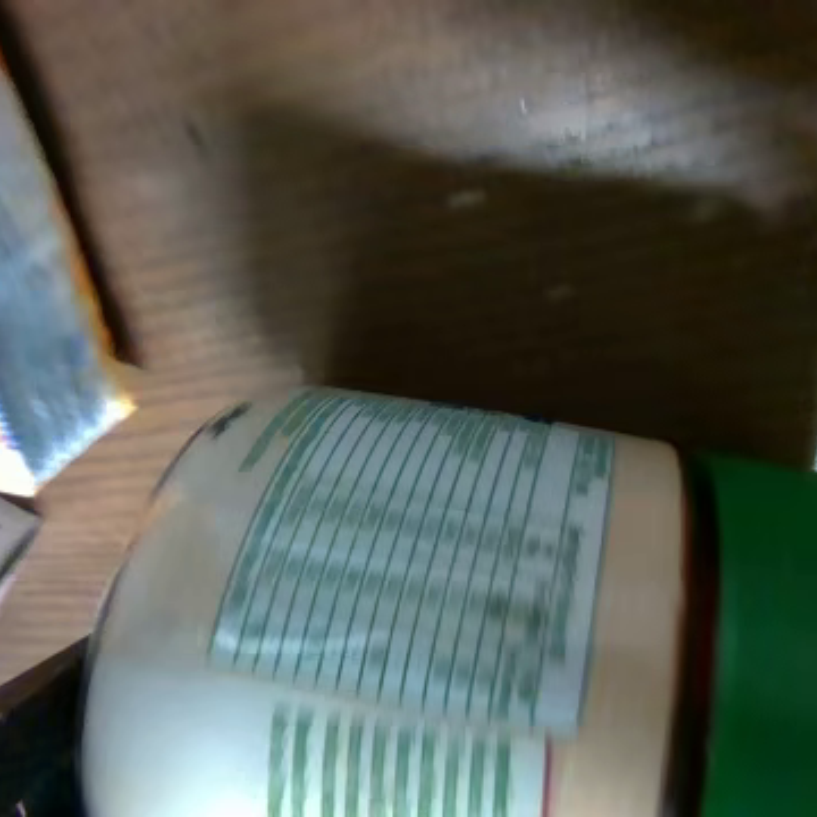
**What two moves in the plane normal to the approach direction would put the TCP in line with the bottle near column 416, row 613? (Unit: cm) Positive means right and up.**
[-0.8, +2.4]

